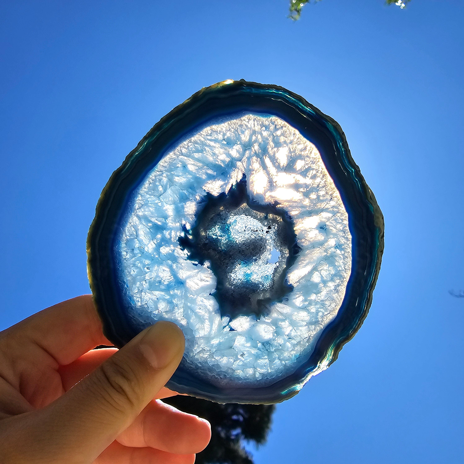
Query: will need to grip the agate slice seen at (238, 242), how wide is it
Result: about 10.2cm
